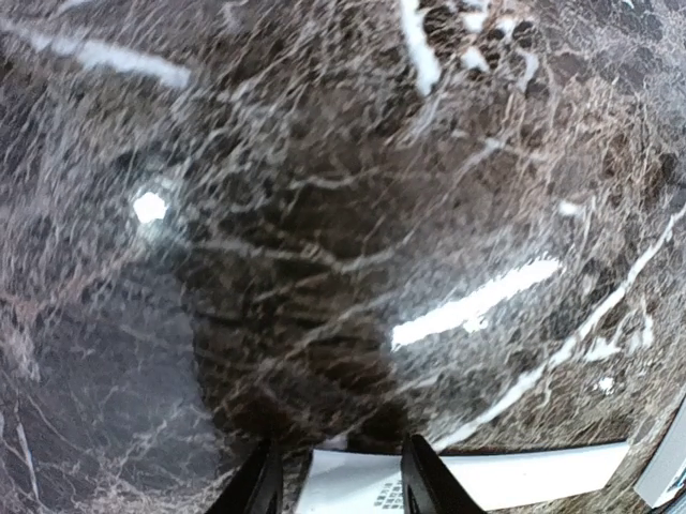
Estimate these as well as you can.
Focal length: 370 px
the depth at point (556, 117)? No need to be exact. 8 centimetres
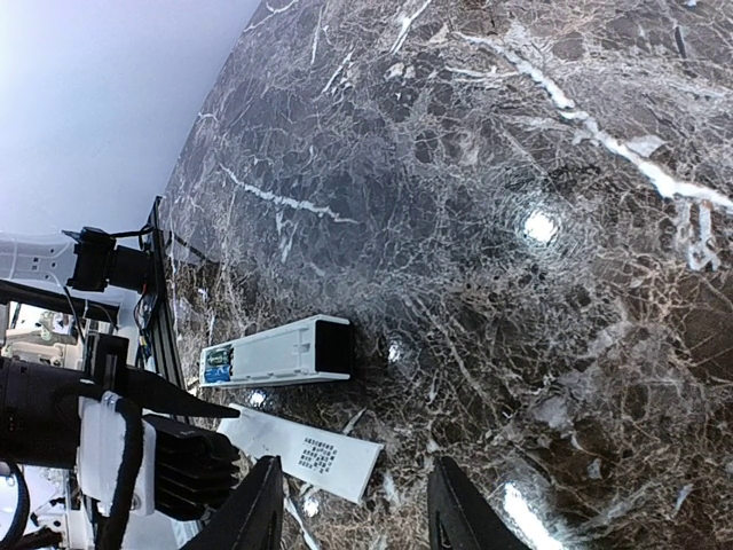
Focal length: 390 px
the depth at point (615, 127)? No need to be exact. 11 centimetres
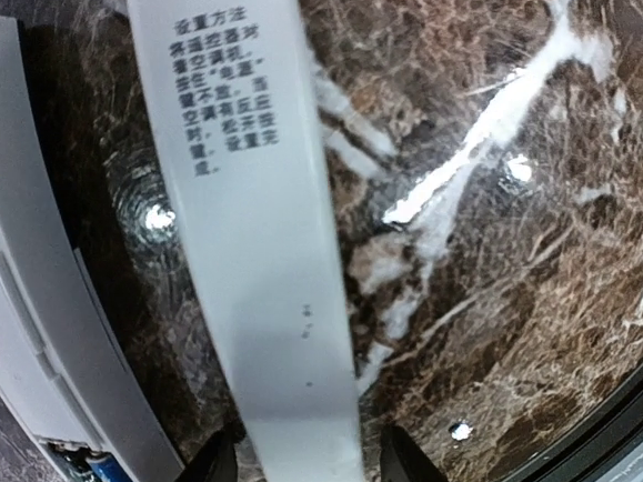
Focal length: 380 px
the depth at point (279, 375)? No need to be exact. 8 centimetres
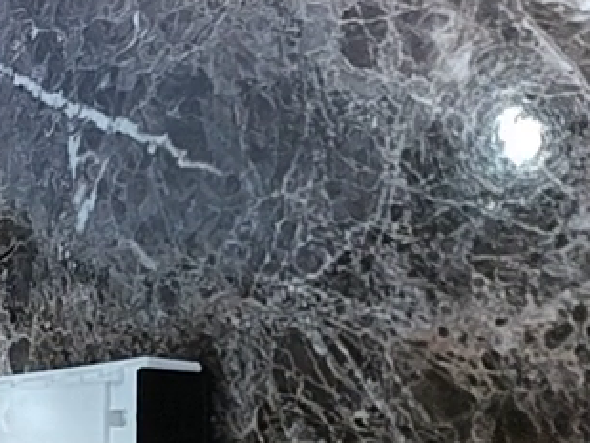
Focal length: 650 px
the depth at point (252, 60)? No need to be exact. 18 centimetres
